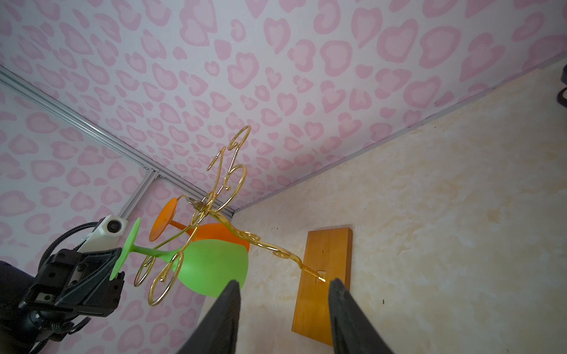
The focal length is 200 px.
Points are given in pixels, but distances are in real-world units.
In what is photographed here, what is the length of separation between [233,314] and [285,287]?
0.49 meters

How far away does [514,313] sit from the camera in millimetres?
245

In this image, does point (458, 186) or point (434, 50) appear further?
point (434, 50)

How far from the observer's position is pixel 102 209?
70.4cm

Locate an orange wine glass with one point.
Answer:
(162, 220)

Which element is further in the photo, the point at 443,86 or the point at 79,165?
the point at 79,165

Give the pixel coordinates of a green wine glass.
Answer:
(215,269)

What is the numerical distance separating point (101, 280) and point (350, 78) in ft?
1.89

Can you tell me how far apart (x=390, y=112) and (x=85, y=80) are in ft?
2.96

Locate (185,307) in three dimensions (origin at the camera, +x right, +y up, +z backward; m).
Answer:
(-0.385, -0.483, -0.788)

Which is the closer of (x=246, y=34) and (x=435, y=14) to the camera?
(x=435, y=14)

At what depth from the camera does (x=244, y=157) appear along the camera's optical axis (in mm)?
733

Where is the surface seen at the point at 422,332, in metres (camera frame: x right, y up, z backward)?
(0.209, -0.216, -0.294)

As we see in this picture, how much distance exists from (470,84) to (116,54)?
2.871 feet

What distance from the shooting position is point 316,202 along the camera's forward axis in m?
0.60

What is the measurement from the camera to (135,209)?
77.2 centimetres

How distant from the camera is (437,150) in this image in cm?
42.0

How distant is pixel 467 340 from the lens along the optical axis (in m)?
0.26

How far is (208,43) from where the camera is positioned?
47.6cm
